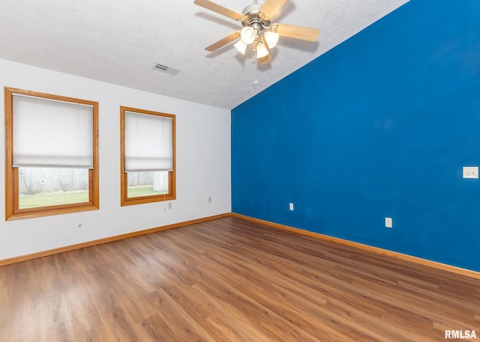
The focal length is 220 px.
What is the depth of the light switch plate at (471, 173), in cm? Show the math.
Edge pixels: (462, 172), (478, 172)
Actual span: about 18.0 cm
Apparent span = 478 - 462 = 16 px
Distance = focal length * actual span / apparent span = 220 * 18.0 / 16 = 247.5 cm
